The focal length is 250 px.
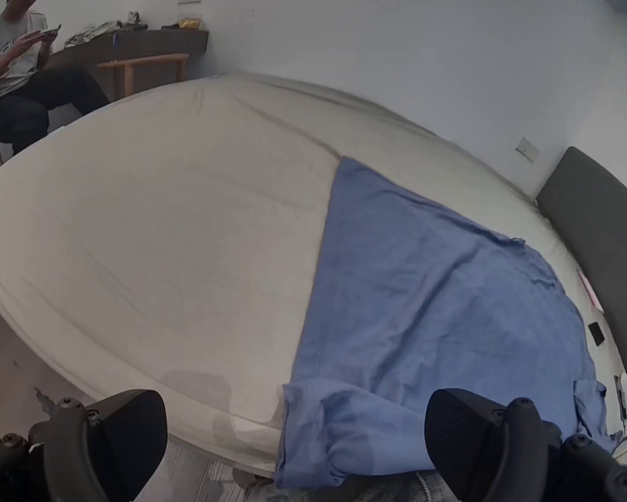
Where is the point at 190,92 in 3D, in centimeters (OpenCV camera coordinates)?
(-38.3, -52.3, 64.7)

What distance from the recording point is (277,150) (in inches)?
17.02

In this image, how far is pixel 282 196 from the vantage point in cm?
32.8

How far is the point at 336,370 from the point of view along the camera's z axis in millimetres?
182

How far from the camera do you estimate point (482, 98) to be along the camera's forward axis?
1.02 meters

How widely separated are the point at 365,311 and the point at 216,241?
0.535 ft

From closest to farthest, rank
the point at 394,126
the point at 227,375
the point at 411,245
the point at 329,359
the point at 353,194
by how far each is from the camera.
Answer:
1. the point at 227,375
2. the point at 329,359
3. the point at 411,245
4. the point at 353,194
5. the point at 394,126

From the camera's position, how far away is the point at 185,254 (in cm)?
22.0

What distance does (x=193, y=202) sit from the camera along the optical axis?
275 millimetres

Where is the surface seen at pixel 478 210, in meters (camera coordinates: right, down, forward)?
(0.432, -0.113, 0.565)

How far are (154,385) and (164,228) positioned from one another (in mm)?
162

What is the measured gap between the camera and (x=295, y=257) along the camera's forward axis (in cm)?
25.7

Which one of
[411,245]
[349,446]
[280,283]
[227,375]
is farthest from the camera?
[411,245]

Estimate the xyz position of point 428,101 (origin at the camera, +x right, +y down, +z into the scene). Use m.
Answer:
(0.630, -0.816, 1.127)

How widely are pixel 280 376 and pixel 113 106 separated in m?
0.81

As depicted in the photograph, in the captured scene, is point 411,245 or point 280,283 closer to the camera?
point 280,283

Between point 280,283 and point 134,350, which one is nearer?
point 134,350

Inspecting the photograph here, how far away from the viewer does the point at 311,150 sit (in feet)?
1.55

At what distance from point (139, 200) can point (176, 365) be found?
0.692 feet

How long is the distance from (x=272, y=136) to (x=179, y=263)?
0.37 metres

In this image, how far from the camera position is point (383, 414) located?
0.473 ft

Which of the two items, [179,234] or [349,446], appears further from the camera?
[179,234]

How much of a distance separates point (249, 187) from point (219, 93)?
0.59m
